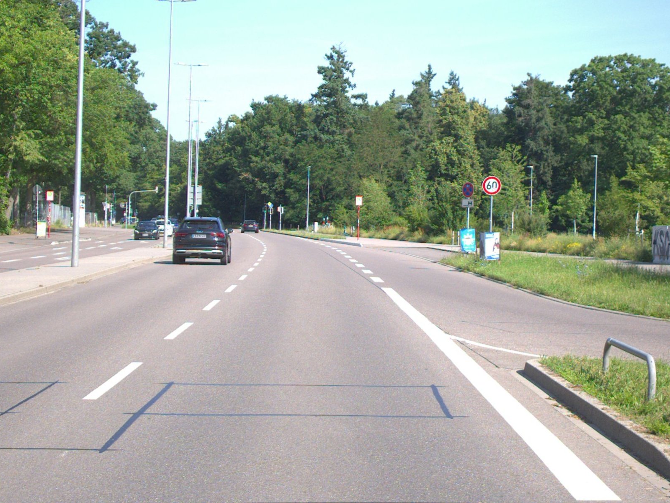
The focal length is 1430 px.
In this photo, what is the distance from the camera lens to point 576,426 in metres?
10.9

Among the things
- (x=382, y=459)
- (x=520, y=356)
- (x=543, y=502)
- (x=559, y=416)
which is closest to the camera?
(x=543, y=502)

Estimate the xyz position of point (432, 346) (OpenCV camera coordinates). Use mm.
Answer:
(1184, 1142, 17455)

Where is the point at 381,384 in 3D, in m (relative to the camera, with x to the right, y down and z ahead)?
(0.44, 1.24, 13.45)

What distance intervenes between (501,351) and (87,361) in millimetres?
4961

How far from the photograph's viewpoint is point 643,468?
9.06 meters

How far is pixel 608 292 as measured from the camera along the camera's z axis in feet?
95.6

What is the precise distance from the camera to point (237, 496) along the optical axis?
8.05 m

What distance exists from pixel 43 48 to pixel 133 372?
212 ft

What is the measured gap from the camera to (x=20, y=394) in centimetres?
1238

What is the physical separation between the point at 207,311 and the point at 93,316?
7.04ft

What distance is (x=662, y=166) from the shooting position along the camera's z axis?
187 ft

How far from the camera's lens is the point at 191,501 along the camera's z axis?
7.94 metres

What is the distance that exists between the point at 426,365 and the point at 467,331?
4742 mm

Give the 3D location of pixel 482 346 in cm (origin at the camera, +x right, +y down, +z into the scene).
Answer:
(182, 116, 1773)

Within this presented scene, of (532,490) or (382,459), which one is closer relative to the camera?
(532,490)

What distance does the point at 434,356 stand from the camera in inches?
642

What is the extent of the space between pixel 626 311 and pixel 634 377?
557 inches

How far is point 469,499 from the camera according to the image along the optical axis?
8028mm

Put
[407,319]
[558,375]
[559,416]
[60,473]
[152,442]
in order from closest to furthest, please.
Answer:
[60,473]
[152,442]
[559,416]
[558,375]
[407,319]

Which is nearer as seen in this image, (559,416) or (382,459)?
(382,459)

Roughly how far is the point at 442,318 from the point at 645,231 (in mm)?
44095

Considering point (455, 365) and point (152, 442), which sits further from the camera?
point (455, 365)
